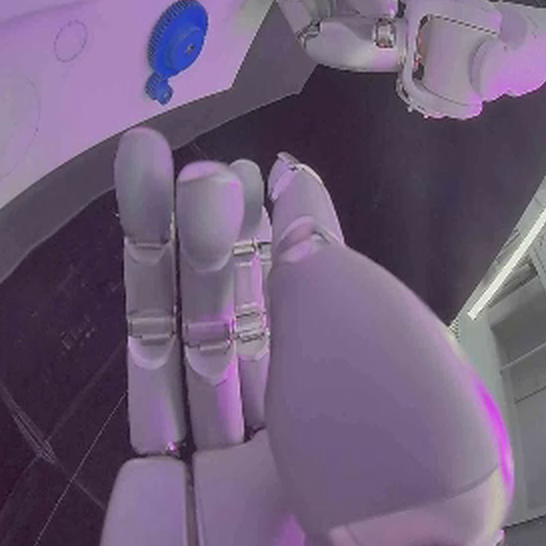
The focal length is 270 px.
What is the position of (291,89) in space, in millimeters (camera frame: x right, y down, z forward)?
(35, -393, 660)

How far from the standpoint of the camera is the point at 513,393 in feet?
5.712

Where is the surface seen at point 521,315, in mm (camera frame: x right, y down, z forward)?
(2531, 397, 2002)

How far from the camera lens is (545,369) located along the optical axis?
152.6 centimetres

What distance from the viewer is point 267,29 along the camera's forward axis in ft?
1.098

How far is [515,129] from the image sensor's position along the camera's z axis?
65.9 cm

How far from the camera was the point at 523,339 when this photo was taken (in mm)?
1893

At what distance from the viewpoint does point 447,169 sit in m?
0.813

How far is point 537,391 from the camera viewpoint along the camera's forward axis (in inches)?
59.84

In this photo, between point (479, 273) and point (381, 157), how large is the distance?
611mm

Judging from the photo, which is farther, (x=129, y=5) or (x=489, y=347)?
(x=489, y=347)

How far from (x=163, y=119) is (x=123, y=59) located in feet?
0.380

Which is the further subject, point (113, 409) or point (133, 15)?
point (113, 409)

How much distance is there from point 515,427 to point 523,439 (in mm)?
117

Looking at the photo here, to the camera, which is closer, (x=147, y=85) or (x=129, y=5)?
(x=129, y=5)

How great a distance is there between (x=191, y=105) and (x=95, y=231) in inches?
21.34

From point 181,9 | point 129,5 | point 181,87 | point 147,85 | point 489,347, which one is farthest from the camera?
point 489,347

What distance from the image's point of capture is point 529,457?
4.290 ft

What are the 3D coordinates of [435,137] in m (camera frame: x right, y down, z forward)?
(0.556, -0.388, 0.782)

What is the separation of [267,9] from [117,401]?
740mm

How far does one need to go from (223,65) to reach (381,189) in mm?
758

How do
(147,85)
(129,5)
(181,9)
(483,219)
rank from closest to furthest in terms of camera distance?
(129,5) → (181,9) → (147,85) → (483,219)

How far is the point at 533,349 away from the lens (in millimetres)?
1711
